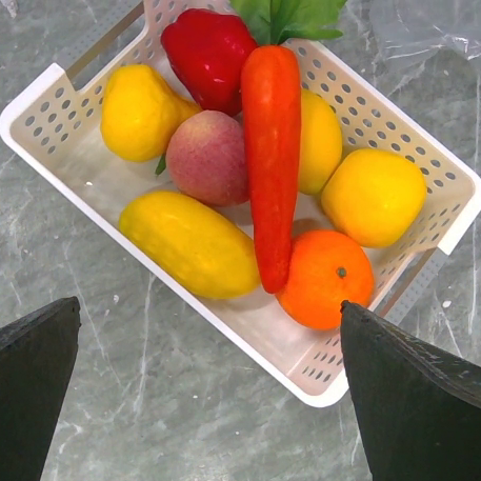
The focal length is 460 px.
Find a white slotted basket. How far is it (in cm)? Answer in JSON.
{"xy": [49, 118], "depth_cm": 33.5}
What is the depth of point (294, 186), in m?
0.32
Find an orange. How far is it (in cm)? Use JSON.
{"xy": [332, 274], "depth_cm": 32.1}
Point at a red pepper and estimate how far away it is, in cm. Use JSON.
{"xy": [207, 42], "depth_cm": 34.3}
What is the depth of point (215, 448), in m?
0.36
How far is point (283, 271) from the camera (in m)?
0.33
